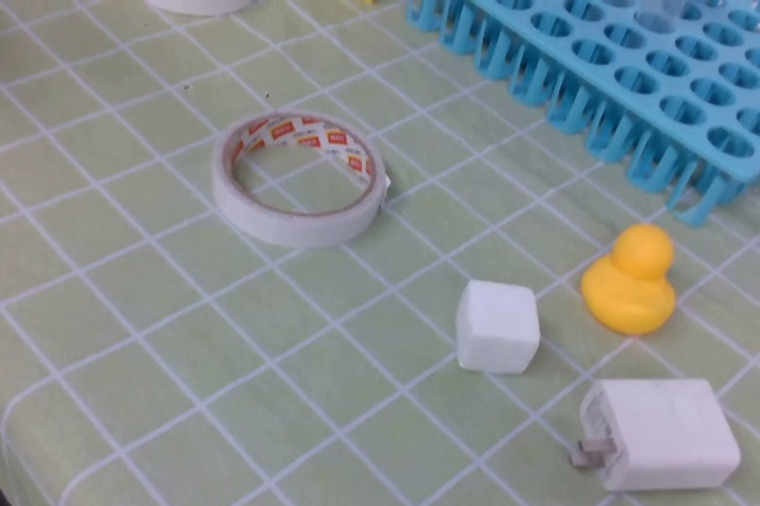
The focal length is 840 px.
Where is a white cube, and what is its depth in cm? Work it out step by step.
Pixel: (499, 326)
Endpoints: (492, 372), (503, 285)
Size in the image = √((503 - 492)² + (372 - 285)²) = 88 px
Physical size ≈ 4.3 cm
Depth = focal length · physical size / size in the image = 840 · 4.3 / 88 = 41.0 cm
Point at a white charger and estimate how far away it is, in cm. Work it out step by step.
Pixel: (662, 434)
Endpoints: (655, 380), (655, 490)
Size in the image = 490 - 380 = 110 px
Physical size ≈ 5.0 cm
Depth = focal length · physical size / size in the image = 840 · 5.0 / 110 = 38.2 cm
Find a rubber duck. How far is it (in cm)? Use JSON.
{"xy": [631, 282], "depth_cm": 43.5}
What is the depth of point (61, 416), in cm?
36.6
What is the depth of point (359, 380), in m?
0.40
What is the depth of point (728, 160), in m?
0.47
